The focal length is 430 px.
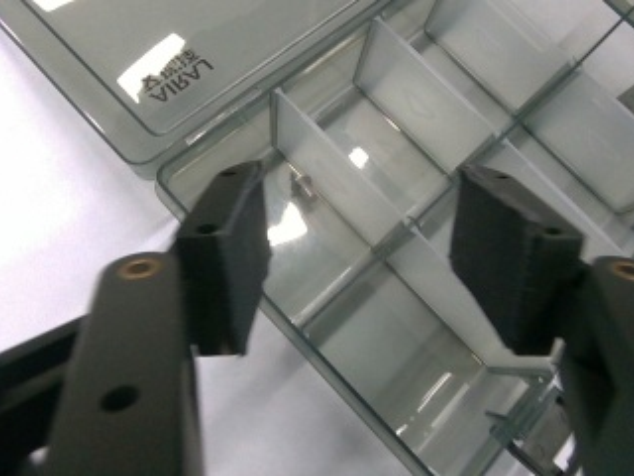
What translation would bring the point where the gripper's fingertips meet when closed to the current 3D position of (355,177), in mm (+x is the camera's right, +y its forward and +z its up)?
(3, 34, 15)

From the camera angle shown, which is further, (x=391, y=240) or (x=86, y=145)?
(x=86, y=145)

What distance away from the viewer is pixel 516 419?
5.10 inches

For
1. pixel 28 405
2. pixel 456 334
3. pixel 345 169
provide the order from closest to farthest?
pixel 28 405, pixel 345 169, pixel 456 334

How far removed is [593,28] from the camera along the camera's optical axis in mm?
195

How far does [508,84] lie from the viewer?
190mm

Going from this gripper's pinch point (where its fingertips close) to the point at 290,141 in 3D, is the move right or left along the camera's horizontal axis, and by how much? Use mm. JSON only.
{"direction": "left", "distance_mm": 20}

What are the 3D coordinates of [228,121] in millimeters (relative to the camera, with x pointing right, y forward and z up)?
(-27, 136, 36)

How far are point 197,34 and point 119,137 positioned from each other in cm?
5.8

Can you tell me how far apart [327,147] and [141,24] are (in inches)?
4.22

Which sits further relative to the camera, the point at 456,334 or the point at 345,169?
the point at 456,334

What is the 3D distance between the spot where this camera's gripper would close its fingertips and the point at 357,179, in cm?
3.8

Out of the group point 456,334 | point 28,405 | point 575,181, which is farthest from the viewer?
point 575,181

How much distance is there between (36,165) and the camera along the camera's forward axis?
0.560 ft

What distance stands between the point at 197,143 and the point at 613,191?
0.176 metres

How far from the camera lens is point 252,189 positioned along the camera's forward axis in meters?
0.101

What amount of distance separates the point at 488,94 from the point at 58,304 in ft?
0.662

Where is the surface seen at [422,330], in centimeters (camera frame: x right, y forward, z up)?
(4.2, 16.8, -3.6)

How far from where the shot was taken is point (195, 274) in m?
0.083

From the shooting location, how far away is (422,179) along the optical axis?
0.186 meters

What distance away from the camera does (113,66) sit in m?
0.170

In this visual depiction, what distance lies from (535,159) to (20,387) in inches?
8.01

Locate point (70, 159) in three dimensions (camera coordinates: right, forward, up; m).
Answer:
(-0.097, 0.173, 0.031)

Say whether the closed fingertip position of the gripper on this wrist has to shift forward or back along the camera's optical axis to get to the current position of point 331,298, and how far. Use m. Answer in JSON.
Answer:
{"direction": "forward", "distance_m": 0.060}

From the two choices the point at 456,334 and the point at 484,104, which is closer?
the point at 456,334

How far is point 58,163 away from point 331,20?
13.1 centimetres

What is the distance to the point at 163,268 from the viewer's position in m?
0.078
